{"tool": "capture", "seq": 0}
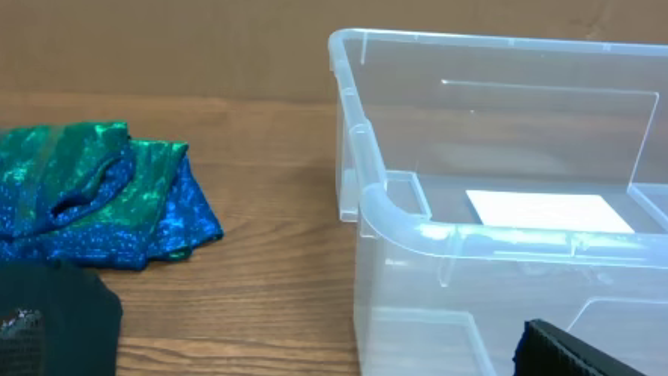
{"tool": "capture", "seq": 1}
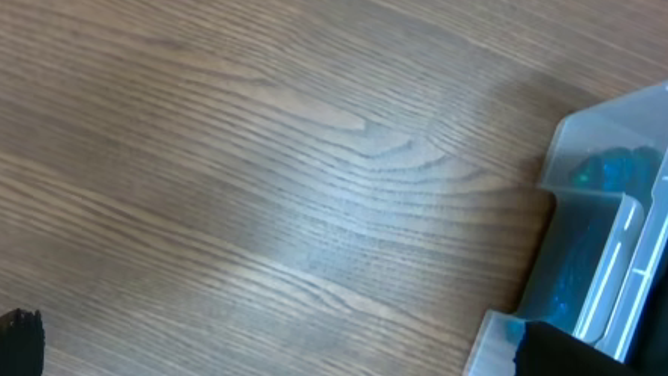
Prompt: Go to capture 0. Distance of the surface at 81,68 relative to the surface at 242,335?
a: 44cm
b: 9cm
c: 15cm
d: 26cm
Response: a

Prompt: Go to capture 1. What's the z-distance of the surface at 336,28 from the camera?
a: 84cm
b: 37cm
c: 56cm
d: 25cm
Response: b

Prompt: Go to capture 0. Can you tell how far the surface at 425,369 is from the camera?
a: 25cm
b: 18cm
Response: a

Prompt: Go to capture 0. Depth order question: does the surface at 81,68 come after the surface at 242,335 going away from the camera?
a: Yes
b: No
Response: a

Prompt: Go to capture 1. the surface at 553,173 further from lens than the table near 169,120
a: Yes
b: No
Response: a

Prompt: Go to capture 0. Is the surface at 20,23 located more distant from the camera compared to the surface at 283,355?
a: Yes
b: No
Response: a

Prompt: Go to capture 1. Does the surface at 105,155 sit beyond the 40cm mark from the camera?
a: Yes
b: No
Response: b

